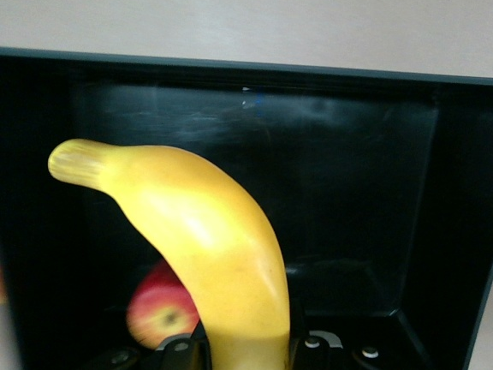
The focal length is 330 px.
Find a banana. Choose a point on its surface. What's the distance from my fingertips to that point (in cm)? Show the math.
Where the fingertips would meet: pixel (255, 318), depth ≈ 16.4 cm
Banana: pixel (214, 258), depth ≈ 11.4 cm
Ahead = object depth - fingertip depth = 11.4 - 16.4 = -5.0 cm
Right of the fingertips ≈ -1.1 cm
Down from the fingertips ≈ -4.0 cm
Straight-line distance = √(ahead² + right² + down²) = √((-5.0)² + (-1.1)² + (-4.0)²) = 6.5 cm
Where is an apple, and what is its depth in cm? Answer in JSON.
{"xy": [158, 313], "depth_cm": 25.6}
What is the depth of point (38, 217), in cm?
23.5
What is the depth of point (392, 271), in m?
0.323
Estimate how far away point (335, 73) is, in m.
0.158
